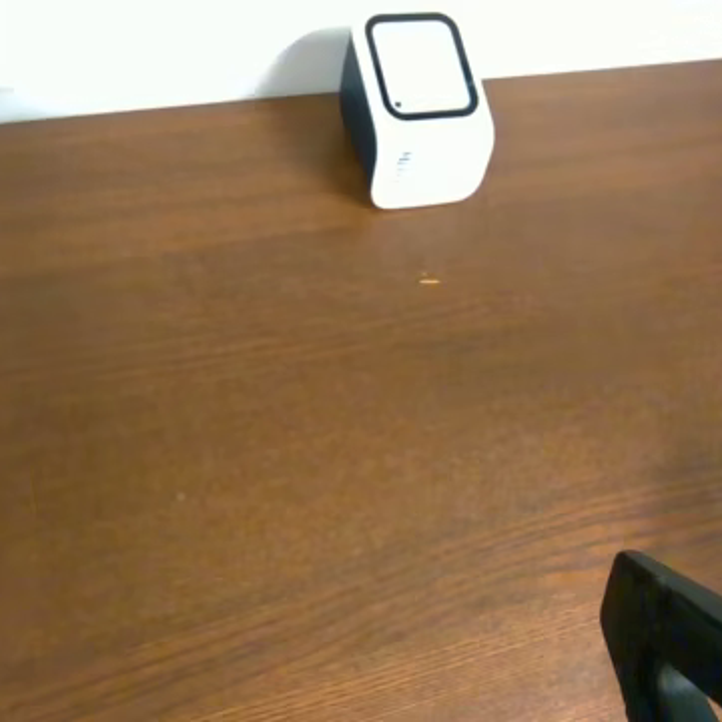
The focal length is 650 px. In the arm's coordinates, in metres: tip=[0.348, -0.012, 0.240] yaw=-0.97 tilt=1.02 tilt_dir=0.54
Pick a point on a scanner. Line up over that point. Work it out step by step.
Scanner: at (420, 111)
Going straight down, the gripper lands at: (236, 716)
Error right in the picture: about 0.107 m
Error up in the picture: about 0.369 m
Picture right, in the arm's axes = (cos(yaw), sin(yaw)) = (cos(-0.97), sin(-0.97)) = (0.565, -0.825)
Picture up, in the arm's axes = (-sin(yaw), cos(yaw)) = (0.825, 0.565)
Move = error right * picture right + error up * picture up = 0.107 * (0.565, -0.825) + 0.369 * (0.825, 0.565) = (0.365, 0.120) m
Target = tip + move = (0.348, -0.012) + (0.365, 0.120) = (0.713, 0.108) m
Length of the move = sqrt(0.365^2 + 0.120^2) = 0.384 m
Lined up to begin with (within 0.02 m)? 0.384 >= 0.02, so no
